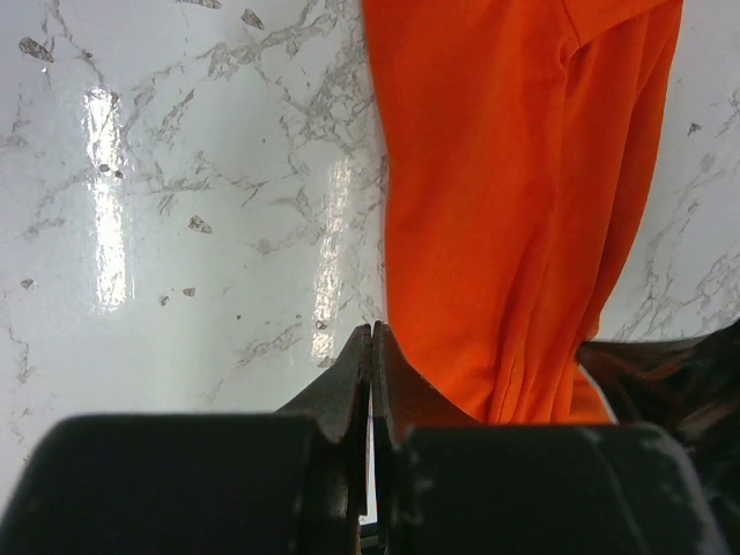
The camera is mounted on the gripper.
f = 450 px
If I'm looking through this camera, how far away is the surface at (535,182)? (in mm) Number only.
248
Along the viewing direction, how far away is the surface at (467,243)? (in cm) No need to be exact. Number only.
25
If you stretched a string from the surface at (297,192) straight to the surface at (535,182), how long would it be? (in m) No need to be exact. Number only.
0.13
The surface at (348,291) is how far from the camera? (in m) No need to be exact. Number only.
0.25
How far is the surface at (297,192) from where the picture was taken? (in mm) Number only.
217
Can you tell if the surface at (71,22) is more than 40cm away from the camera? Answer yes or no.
No.
